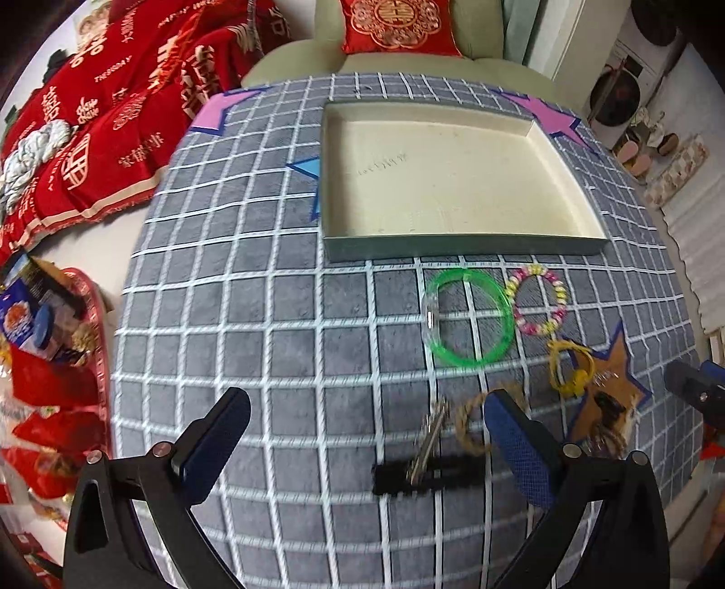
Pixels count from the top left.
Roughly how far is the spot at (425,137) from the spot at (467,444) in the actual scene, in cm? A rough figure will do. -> Around 31 cm
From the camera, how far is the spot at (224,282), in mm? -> Around 212 mm
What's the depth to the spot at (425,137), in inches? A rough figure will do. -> Around 11 in
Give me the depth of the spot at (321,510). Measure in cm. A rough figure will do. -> Around 16 cm
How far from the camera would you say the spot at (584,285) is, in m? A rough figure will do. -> Around 0.22 m
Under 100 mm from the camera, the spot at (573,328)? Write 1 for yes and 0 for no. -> 0
